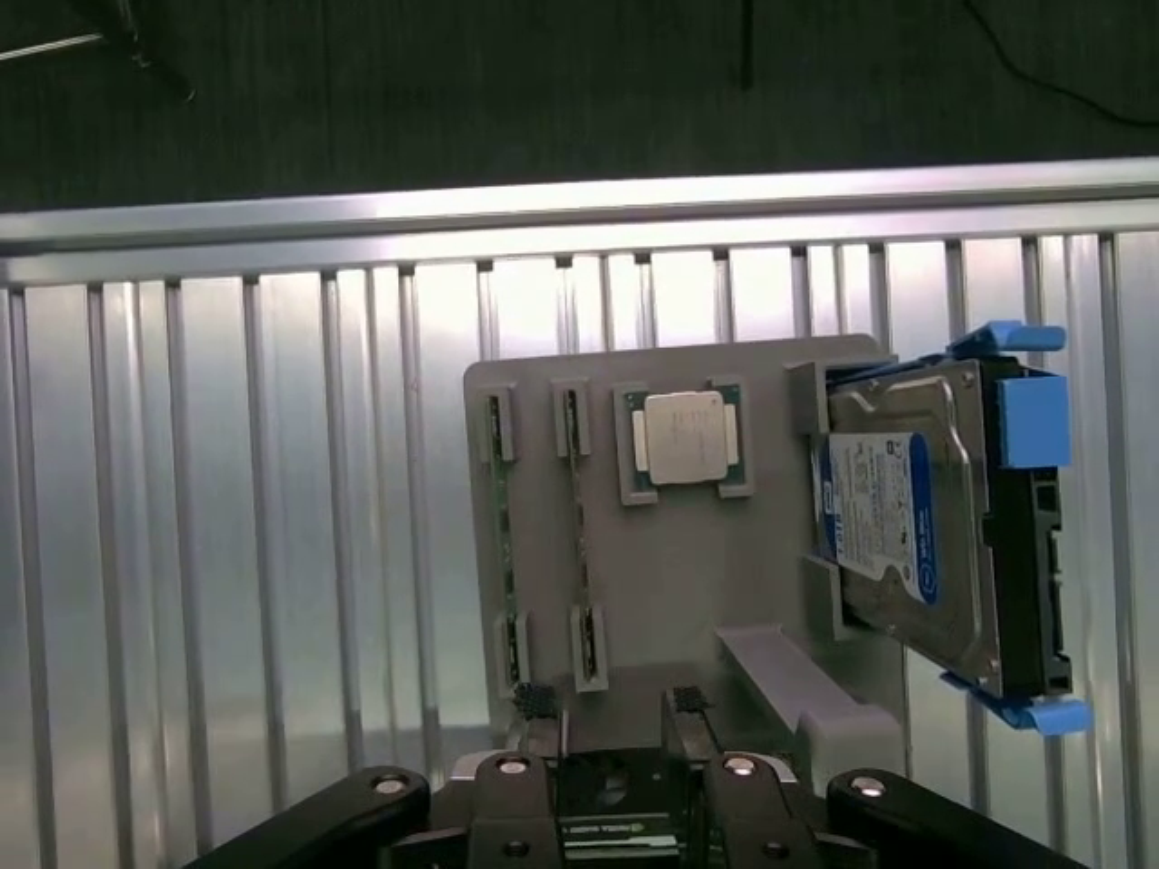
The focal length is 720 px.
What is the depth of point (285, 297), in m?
0.361
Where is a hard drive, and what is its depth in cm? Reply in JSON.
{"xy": [938, 520], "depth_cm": 23.2}
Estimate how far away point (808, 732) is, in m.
0.224
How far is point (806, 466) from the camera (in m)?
0.354
